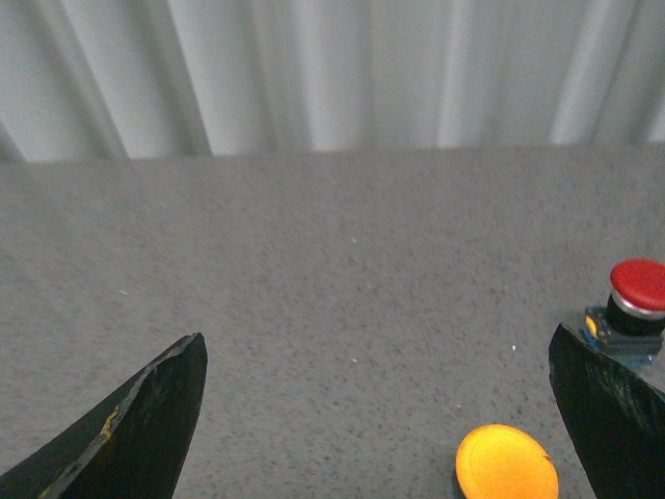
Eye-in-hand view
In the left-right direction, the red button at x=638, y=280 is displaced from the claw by six inches right.
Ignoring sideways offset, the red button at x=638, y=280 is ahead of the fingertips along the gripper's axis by five inches.
